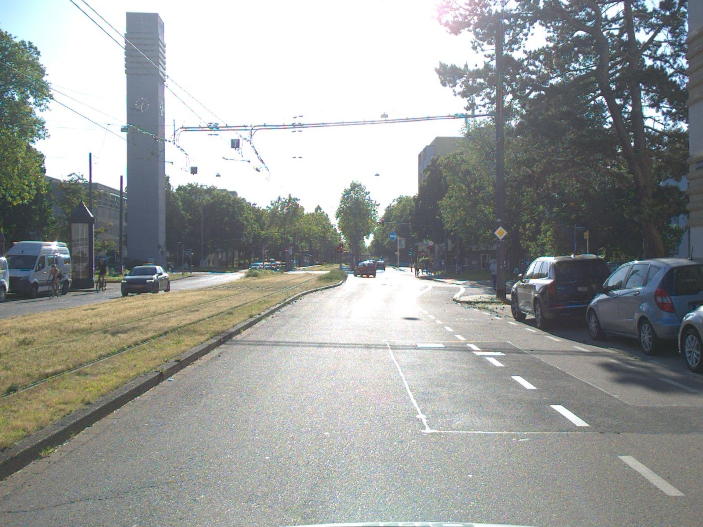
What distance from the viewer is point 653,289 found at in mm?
11969

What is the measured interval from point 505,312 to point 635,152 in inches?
420

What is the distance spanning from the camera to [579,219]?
53.7 m

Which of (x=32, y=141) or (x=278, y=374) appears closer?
(x=278, y=374)

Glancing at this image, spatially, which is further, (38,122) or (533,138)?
(38,122)

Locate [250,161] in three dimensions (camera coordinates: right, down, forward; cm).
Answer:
(-419, -401, 2953)

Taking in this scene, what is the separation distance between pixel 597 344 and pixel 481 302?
14.9m

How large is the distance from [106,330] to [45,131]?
188ft

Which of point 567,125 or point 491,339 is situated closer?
point 491,339

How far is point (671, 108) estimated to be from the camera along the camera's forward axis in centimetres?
2930

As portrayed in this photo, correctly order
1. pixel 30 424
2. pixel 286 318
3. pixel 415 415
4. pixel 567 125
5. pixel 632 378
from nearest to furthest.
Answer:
pixel 30 424 < pixel 415 415 < pixel 632 378 < pixel 286 318 < pixel 567 125

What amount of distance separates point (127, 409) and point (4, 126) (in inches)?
2063

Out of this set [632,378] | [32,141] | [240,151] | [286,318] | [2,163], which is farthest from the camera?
[32,141]

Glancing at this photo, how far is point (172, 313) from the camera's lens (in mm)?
18474

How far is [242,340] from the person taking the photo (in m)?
14.0

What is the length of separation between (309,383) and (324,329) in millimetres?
7309

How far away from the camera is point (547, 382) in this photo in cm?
893

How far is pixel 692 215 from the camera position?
61.8 feet

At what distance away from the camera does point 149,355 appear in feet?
34.8

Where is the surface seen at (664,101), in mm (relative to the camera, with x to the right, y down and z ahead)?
(14211, -7019, 31683)

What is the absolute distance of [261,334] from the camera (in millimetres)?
14975

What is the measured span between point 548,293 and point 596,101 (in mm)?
21319

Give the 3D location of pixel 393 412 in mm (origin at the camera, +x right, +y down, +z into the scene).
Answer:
(427, 1431, 7161)
